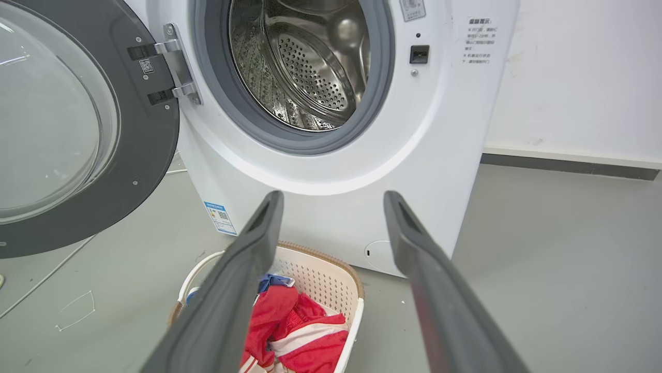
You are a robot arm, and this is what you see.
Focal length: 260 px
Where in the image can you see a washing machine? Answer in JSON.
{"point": [321, 171]}
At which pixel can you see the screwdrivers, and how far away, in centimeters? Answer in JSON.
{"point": null, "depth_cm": null}
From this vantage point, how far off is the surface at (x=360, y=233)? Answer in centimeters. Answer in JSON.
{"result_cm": 53.5}
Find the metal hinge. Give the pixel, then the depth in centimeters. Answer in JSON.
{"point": [178, 62], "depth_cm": 46.3}
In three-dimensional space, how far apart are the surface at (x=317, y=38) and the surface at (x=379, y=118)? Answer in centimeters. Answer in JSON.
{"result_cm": 46.4}
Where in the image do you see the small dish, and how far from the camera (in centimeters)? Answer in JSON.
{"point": null, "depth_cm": null}
